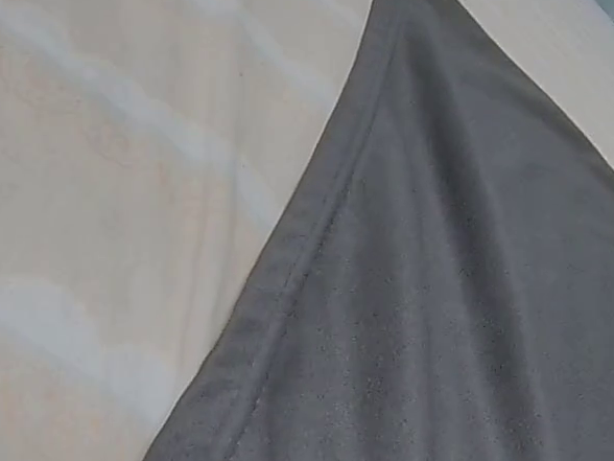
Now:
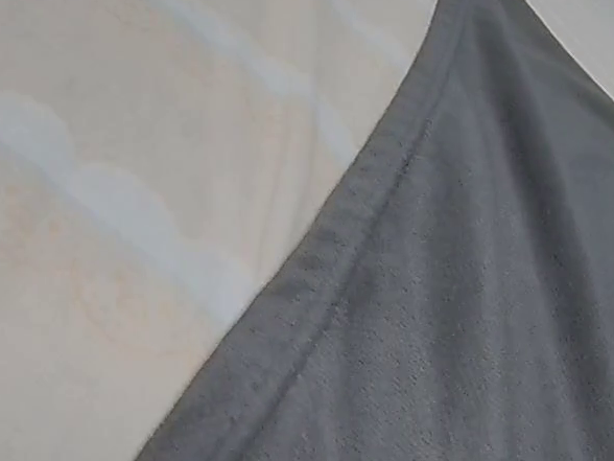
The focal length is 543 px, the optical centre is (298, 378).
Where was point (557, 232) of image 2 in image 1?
[486, 263]
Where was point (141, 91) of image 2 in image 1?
[56, 187]
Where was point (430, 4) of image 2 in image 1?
[359, 26]
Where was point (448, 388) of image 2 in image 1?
[372, 451]
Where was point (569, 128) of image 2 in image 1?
[504, 140]
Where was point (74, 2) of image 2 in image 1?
out of view
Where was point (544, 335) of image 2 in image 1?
[471, 376]
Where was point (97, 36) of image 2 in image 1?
[9, 128]
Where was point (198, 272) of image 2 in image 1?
[124, 377]
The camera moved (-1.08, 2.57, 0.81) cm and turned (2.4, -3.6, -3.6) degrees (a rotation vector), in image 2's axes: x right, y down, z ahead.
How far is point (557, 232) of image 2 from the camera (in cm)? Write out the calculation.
In image 1: (486, 263)
Lens distortion: too large to triangulate
Depth ≈ 20.1 cm
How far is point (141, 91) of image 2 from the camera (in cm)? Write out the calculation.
In image 1: (56, 187)
Lens distortion: too large to triangulate
Depth ≈ 12.5 cm
